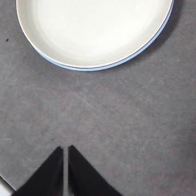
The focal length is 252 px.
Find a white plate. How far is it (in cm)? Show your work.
Position in the image: (96, 10)
Edges: (17, 15), (170, 15)
Size in pixels = 170 − 17 = 153 px
Real size ≈ 19.7 cm
Distance from the camera = focal length × real size ÷ size in pixels = 252 × 19.7 ÷ 153 = 32.4 cm
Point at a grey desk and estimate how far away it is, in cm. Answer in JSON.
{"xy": [149, 129], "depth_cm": 29.8}
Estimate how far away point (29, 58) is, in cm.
36.8
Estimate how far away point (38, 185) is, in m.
0.085
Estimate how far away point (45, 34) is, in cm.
35.4
